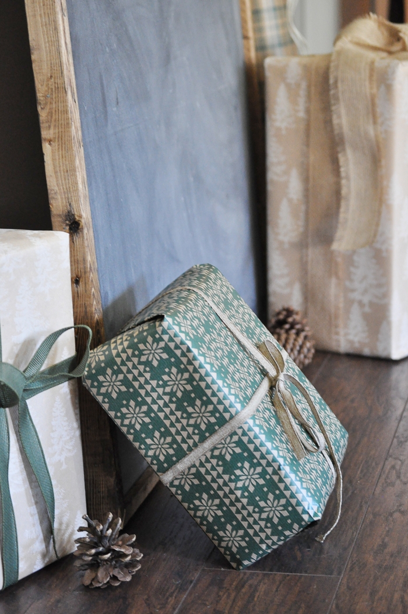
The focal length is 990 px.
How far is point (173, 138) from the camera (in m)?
1.071
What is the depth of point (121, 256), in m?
0.956
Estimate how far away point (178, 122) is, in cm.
108.5
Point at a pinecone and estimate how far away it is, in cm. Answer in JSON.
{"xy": [106, 554], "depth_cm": 87.0}
